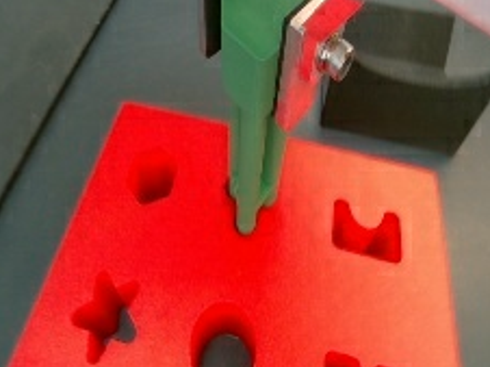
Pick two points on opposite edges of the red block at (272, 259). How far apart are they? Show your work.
Actual span ≈ 23.1 cm
Opposite edges: (57, 259), (445, 259)
Span in pixels = 445 − 57 = 388 px
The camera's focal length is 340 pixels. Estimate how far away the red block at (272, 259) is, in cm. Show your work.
Depth = focal length × actual span ÷ span in pixels = 340 × 23.1 ÷ 388 = 20.2 cm
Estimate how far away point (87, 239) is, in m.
0.207
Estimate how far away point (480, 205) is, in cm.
27.1
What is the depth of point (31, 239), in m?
0.261
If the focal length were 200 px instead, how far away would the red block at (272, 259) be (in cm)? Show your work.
Depth = focal length × actual span ÷ span in pixels = 200 × 23.1 ÷ 388 = 11.9 cm
